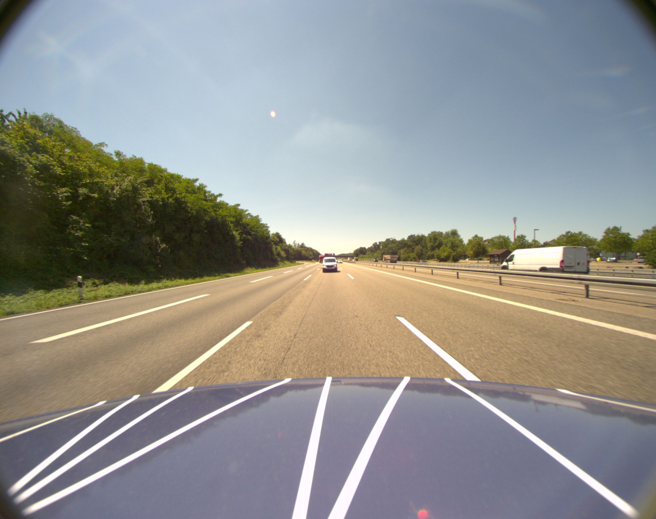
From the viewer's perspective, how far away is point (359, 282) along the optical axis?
1554 centimetres

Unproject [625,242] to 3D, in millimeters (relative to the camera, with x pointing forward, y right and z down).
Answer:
(54784, 70376, -4724)

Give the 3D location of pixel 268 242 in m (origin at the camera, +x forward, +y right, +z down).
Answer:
(54.75, -14.50, -4.55)

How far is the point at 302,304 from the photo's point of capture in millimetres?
8566

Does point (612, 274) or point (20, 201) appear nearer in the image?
point (20, 201)

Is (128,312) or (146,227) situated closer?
(128,312)

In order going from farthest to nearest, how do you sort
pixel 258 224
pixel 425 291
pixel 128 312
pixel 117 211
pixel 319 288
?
1. pixel 258 224
2. pixel 117 211
3. pixel 319 288
4. pixel 425 291
5. pixel 128 312

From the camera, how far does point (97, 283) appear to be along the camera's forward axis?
42.4ft

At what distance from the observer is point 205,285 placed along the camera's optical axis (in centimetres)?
1619

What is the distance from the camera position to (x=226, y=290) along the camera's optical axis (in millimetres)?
13116

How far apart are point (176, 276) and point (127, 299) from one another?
9515mm

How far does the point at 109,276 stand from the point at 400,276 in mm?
20197

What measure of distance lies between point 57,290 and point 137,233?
7118 mm

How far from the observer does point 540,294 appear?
9497mm

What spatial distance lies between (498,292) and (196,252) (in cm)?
2701

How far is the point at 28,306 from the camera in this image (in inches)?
340

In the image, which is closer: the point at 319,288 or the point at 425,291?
the point at 425,291

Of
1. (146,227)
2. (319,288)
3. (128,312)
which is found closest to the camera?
(128,312)

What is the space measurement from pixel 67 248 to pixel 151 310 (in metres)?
10.3

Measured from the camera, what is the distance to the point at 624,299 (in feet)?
27.4

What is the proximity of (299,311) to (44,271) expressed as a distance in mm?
14292

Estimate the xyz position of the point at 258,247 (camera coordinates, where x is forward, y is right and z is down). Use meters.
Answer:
(47.32, -14.49, -2.87)

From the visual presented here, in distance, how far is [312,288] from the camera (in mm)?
13118
